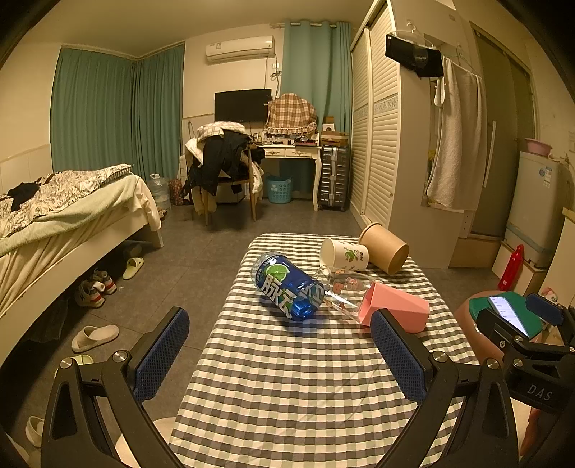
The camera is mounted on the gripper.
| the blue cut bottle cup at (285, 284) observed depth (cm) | 29.9 |
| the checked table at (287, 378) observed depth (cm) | 22.7 |
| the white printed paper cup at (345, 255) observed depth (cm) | 39.3 |
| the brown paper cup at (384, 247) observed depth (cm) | 39.9 |
